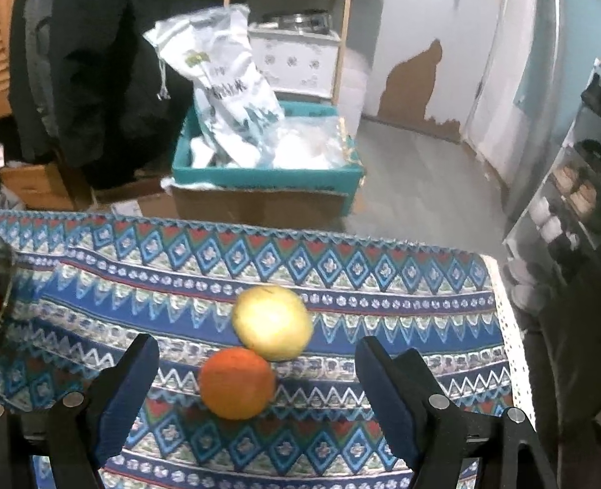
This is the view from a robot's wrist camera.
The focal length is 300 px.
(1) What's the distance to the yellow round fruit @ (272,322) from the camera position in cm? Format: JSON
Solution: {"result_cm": 25.5}
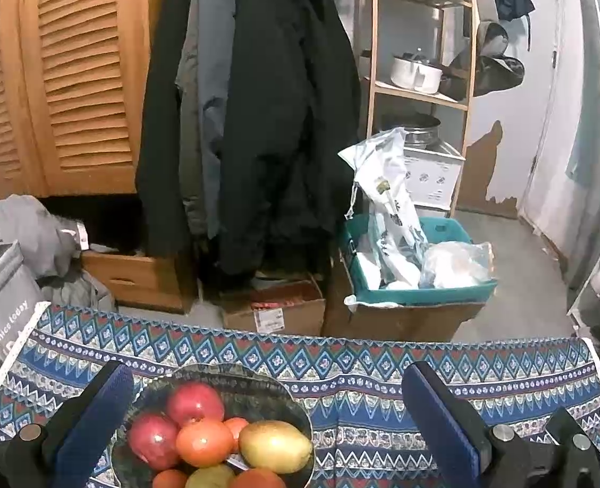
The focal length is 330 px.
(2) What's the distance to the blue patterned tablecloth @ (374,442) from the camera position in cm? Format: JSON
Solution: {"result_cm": 34.9}
